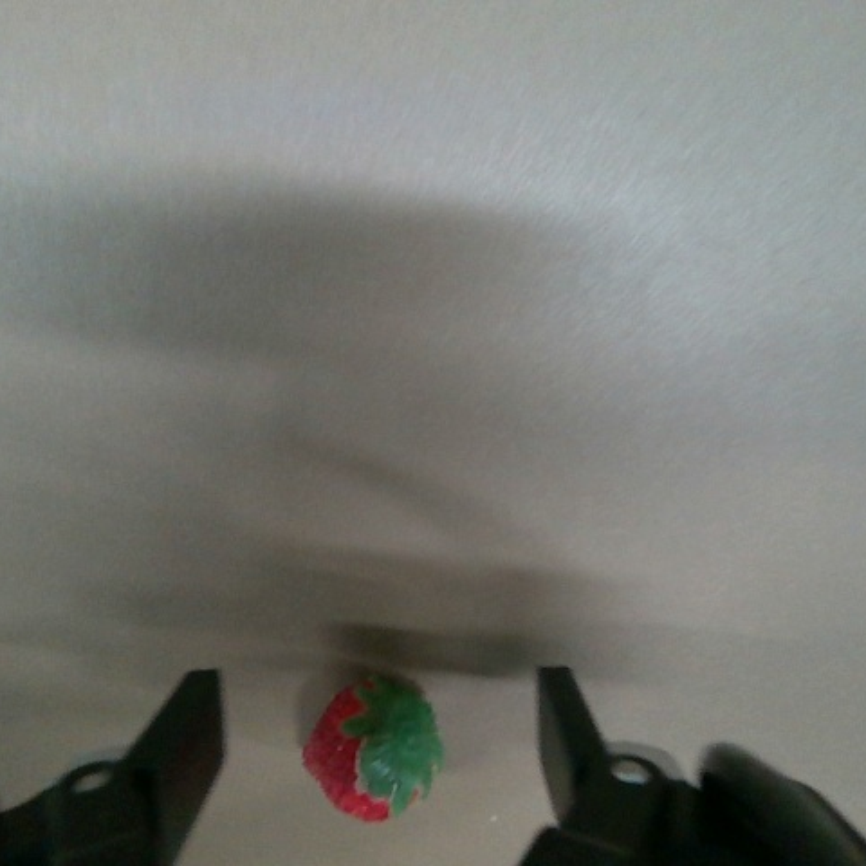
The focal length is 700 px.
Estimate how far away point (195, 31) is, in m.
0.14
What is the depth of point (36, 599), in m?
0.18
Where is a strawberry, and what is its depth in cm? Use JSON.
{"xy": [374, 753], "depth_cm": 16.0}
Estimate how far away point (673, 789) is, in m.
0.11
